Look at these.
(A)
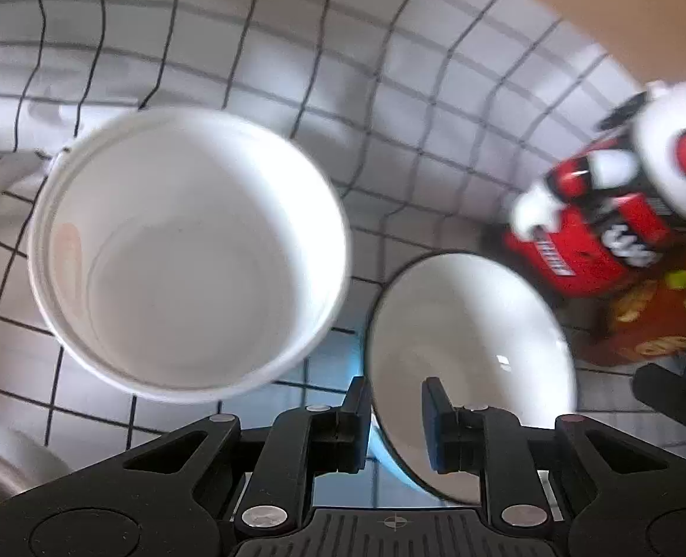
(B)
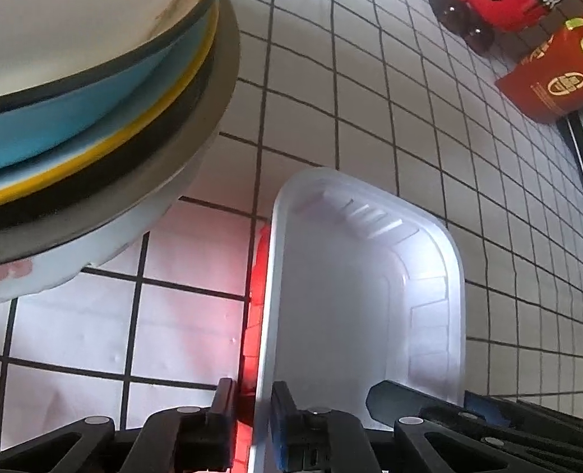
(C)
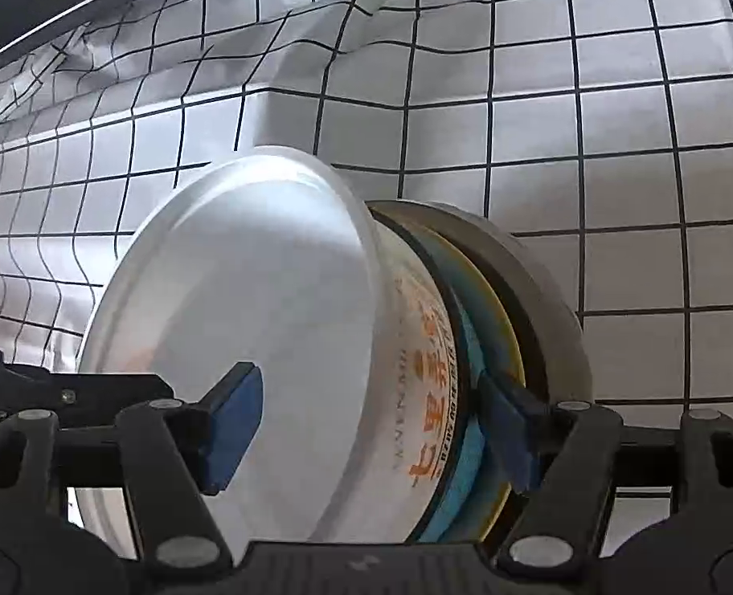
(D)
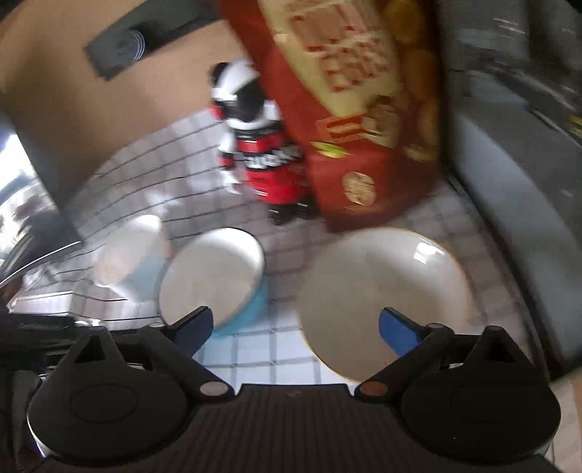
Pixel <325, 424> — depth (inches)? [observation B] 4 inches.
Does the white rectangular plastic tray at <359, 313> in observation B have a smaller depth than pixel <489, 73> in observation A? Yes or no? Yes.
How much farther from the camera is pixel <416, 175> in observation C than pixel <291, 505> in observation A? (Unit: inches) 10 inches.
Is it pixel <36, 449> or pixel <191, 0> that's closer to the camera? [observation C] Pixel <36, 449>.
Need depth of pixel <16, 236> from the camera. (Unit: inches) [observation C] 17 inches.
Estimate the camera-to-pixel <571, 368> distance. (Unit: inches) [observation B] 14 inches.
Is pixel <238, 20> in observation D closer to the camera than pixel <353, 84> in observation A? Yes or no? Yes.
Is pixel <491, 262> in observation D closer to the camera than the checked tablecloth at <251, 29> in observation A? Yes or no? No.
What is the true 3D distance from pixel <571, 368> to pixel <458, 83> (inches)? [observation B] 12 inches.
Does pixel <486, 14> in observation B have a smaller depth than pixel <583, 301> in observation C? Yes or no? No.
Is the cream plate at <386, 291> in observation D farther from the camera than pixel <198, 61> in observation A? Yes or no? Yes.
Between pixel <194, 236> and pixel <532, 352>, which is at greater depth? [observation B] Pixel <532, 352>.
